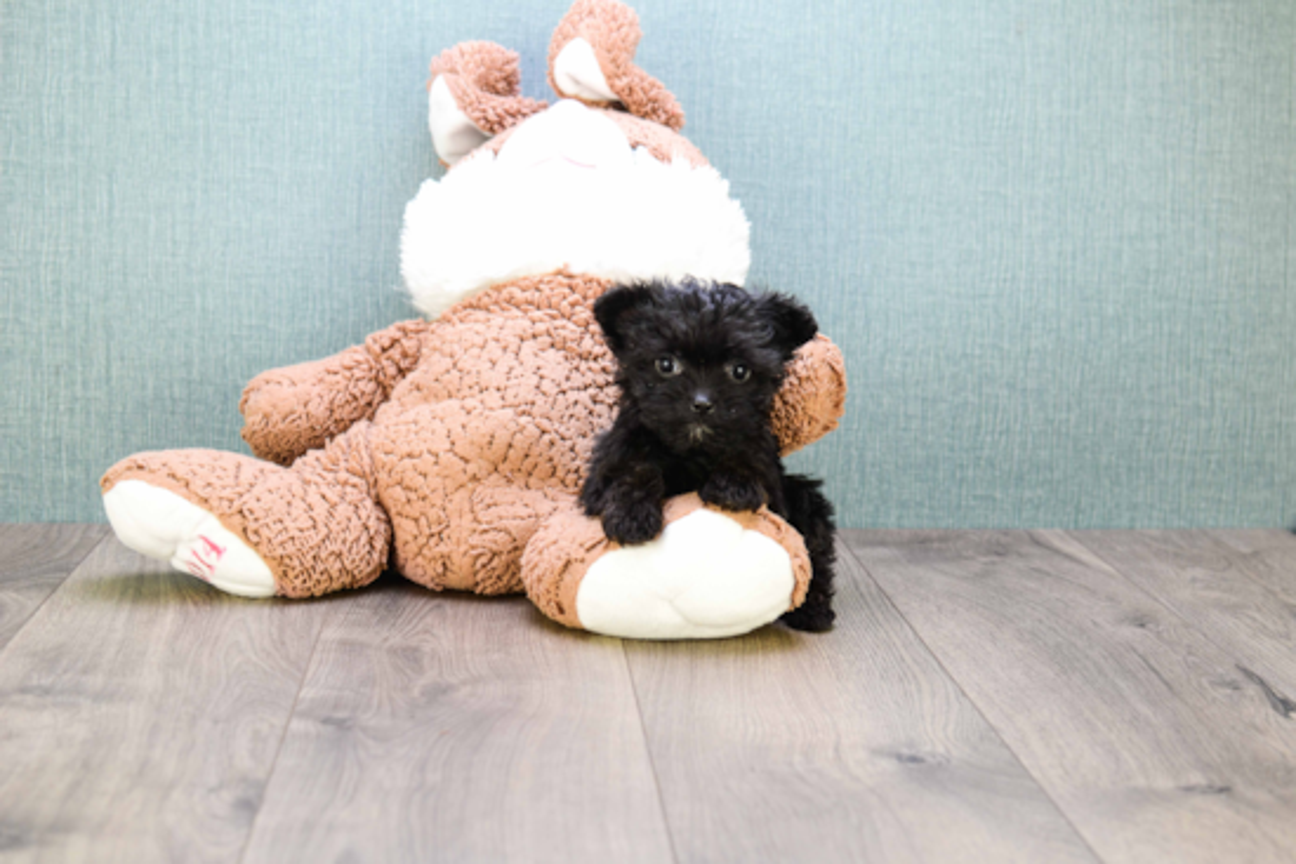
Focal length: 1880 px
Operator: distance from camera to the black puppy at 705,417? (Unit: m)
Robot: Around 1.061 m
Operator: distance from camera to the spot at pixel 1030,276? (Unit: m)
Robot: Around 1.404 m
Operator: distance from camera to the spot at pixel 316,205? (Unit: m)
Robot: Around 1.350 m
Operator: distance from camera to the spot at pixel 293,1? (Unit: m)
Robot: Around 1.332 m
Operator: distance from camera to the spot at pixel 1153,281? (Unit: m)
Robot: Around 1.416 m
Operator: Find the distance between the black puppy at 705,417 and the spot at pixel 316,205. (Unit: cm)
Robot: Around 42.5 cm
